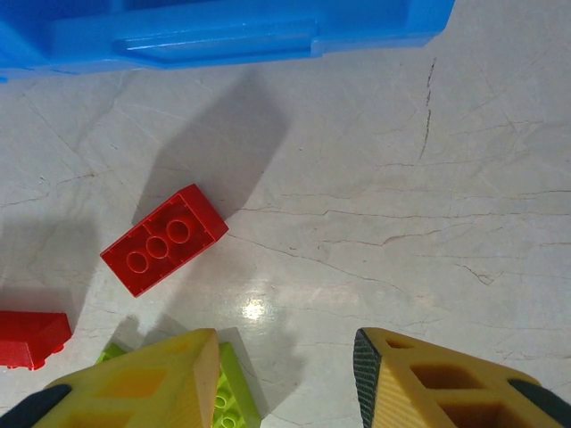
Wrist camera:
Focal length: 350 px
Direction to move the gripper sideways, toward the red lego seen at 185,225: left.
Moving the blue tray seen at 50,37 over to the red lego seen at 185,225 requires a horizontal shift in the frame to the right.
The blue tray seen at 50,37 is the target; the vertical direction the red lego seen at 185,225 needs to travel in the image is up.
